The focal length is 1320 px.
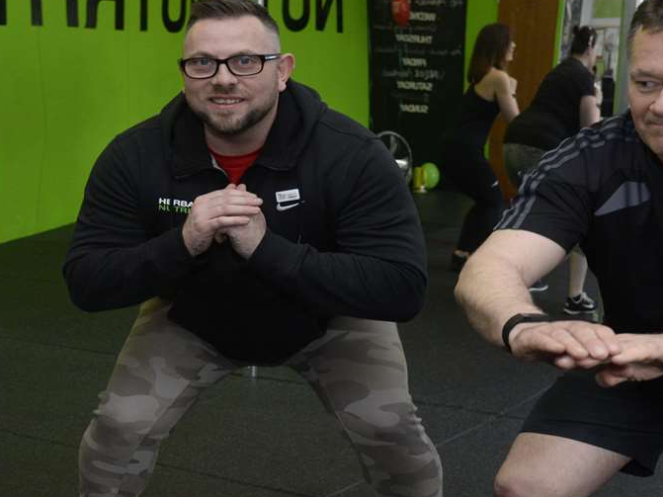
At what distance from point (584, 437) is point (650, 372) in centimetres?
34

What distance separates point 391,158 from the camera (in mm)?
2632

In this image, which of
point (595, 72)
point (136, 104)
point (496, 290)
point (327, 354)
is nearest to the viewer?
point (496, 290)

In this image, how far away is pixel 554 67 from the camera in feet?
15.3

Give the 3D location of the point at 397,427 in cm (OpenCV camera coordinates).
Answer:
(13, 35, 261)

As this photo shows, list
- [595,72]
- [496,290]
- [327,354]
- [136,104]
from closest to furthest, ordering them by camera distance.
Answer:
[496,290], [327,354], [595,72], [136,104]

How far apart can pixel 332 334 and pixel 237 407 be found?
182 cm

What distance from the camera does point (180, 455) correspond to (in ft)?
12.7

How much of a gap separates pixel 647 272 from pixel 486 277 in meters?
0.28

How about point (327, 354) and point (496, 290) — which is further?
point (327, 354)

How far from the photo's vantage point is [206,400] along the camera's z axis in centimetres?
449

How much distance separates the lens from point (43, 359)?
5.06m

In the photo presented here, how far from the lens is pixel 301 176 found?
255 cm

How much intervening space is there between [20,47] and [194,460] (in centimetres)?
289

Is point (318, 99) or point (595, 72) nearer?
point (318, 99)

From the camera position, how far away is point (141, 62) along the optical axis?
6026mm

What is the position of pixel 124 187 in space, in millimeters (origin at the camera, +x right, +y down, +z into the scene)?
(-407, -121, 2591)

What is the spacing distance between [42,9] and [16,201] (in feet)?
2.95

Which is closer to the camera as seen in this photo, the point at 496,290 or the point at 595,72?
the point at 496,290

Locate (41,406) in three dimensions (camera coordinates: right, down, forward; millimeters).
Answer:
(-981, 535, 4389)

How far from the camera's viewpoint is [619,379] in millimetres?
2045

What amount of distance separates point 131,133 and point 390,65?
2594 millimetres

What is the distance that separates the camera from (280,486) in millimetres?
3611
